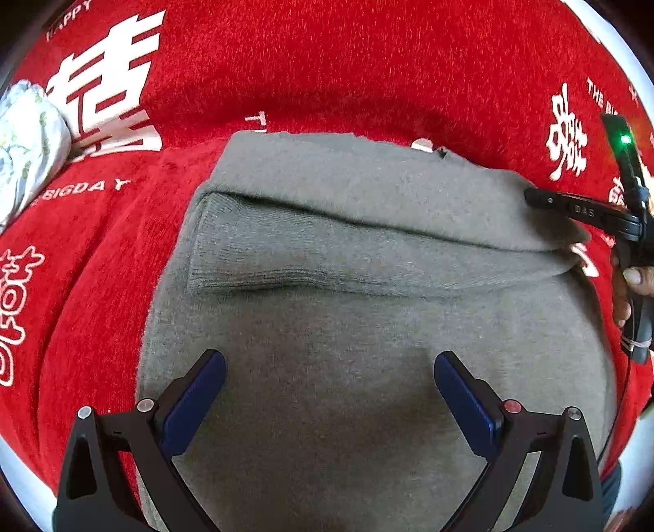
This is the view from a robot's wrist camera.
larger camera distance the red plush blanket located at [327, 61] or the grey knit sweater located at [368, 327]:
the red plush blanket
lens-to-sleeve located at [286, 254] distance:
14cm
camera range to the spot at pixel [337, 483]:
8cm
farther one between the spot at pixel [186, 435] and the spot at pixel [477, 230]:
the spot at pixel [477, 230]
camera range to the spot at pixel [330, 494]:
8cm
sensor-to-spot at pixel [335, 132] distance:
32cm
